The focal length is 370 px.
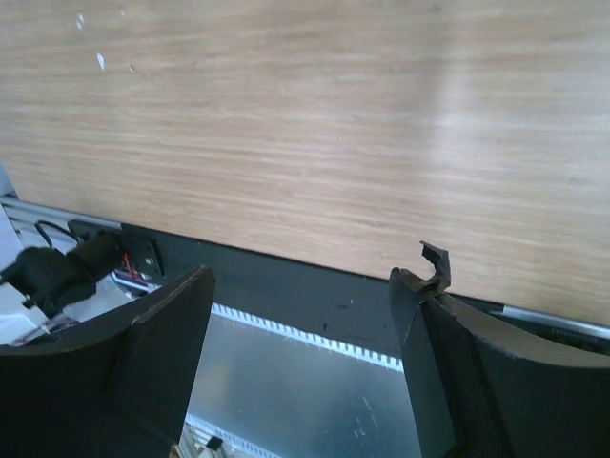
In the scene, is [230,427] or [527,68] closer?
[527,68]

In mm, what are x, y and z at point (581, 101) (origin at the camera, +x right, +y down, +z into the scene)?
(185, -85, 248)

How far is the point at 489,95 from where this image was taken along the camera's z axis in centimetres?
27.1

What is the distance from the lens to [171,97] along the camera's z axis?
404mm

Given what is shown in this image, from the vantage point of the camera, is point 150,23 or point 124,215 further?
point 124,215

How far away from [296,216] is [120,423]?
0.334 metres

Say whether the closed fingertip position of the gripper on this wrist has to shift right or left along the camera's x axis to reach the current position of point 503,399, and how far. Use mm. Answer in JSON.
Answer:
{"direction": "right", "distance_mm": 37}

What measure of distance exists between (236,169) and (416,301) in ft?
1.079

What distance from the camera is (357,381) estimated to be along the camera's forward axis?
0.490m

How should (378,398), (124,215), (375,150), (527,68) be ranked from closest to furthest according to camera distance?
(527,68) → (375,150) → (378,398) → (124,215)

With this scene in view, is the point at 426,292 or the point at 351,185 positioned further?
the point at 351,185

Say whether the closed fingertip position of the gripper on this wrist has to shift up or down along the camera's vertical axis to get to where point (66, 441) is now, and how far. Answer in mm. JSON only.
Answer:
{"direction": "down", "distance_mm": 19}

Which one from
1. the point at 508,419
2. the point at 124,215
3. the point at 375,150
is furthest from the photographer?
the point at 124,215

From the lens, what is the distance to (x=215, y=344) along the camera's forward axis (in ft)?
1.987

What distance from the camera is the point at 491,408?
0.225ft

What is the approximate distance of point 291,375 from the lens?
0.551 m

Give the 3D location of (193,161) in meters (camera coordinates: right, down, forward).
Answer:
(-0.131, -0.078, 0.434)

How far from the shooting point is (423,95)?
291 millimetres

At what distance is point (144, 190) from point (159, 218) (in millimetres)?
43

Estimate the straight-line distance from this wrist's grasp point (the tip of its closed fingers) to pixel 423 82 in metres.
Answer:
0.211

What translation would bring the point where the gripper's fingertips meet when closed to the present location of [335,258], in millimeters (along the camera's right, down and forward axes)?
(34, 14, 262)

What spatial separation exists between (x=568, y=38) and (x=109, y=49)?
1.410ft

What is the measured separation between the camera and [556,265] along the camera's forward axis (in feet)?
1.011

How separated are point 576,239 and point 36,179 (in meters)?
0.741

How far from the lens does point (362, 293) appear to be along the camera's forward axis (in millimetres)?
416

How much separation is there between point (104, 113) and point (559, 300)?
1.752 feet

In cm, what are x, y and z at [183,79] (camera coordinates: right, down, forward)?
(-12.7, -15.4, 38.4)
